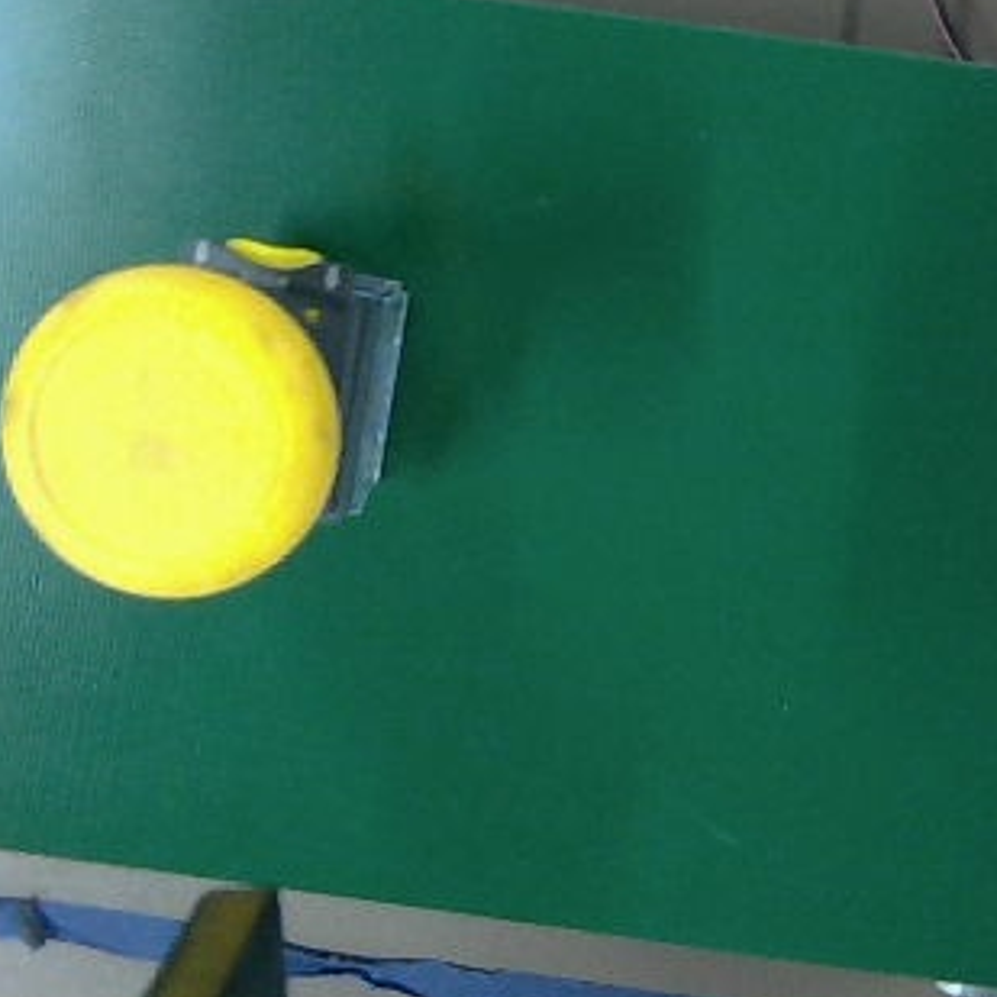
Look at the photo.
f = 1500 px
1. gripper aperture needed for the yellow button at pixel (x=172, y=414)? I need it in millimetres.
44 millimetres
